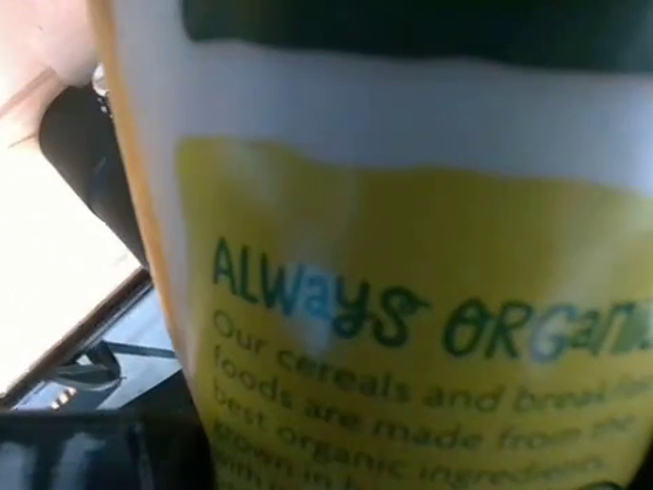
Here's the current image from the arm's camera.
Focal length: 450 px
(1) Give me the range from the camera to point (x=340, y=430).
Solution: 2.3 in
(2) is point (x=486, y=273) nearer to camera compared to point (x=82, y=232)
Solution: yes
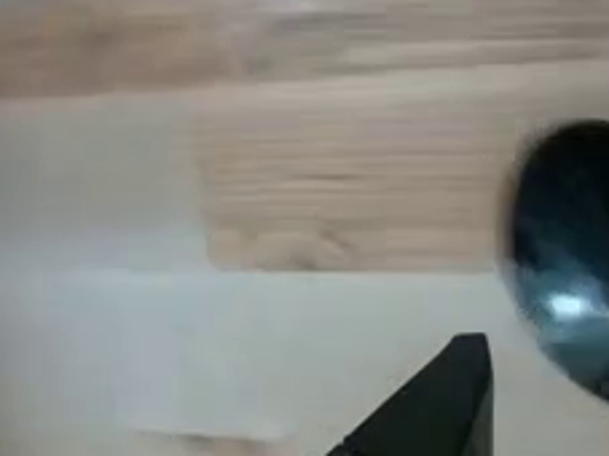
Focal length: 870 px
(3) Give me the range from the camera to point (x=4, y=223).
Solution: 9.7 in
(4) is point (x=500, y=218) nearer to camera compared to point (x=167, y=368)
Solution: yes
